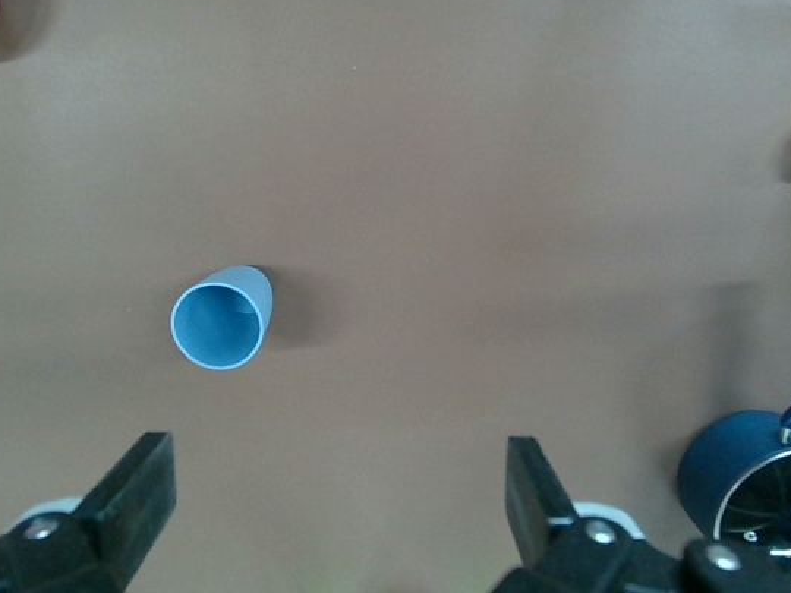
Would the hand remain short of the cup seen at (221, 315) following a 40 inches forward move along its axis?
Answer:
no
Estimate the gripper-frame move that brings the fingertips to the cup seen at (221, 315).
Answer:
left 5.6 inches / down 2.2 inches / forward 15.2 inches
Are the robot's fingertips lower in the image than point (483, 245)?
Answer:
yes
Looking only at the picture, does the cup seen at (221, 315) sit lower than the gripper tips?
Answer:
no
